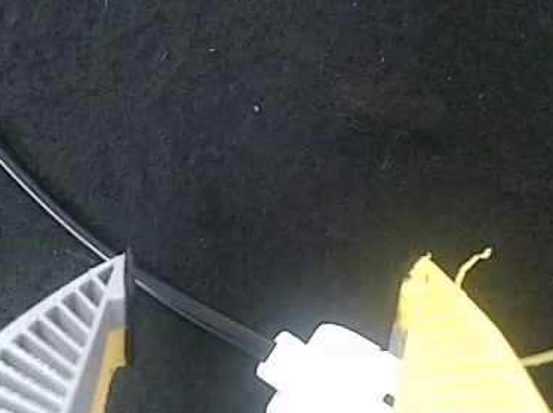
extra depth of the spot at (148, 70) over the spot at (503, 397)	6 cm
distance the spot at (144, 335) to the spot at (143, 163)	4 cm
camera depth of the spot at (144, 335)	15 cm
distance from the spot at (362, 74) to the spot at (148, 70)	5 cm
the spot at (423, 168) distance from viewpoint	17 cm
